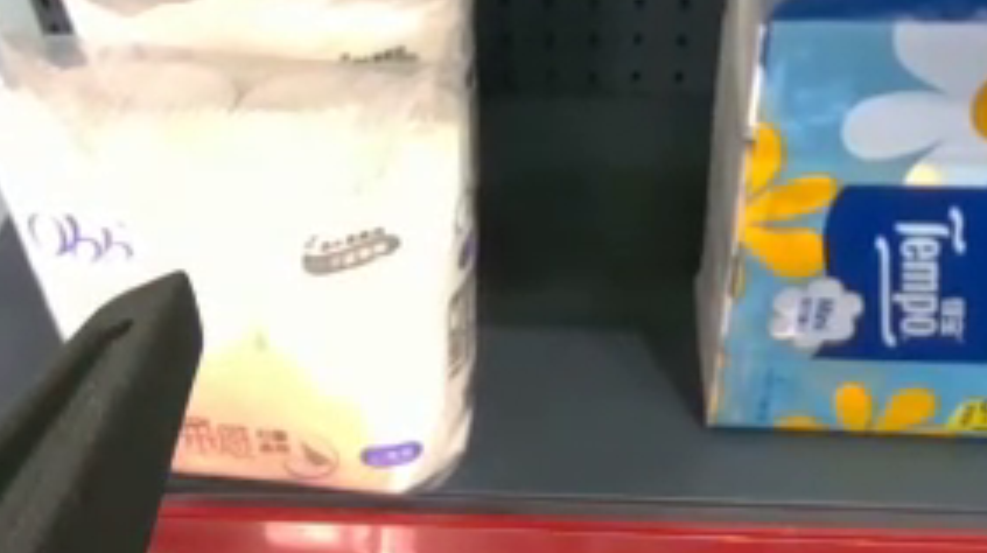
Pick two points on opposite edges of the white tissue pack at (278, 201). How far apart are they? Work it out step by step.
Actual span ≈ 15.8 cm
Endpoints: (8, 201), (470, 201)
Span in pixels = 470 - 8 = 462 px
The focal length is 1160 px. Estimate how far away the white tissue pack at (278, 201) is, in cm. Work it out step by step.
Depth = focal length * actual span / span in pixels = 1160 * 15.8 / 462 = 39.7 cm
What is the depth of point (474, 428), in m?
0.50
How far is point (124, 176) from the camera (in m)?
0.38
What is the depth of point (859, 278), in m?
0.42
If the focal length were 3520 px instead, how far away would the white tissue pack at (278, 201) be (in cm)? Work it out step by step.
Depth = focal length * actual span / span in pixels = 3520 * 15.8 / 462 = 120.4 cm
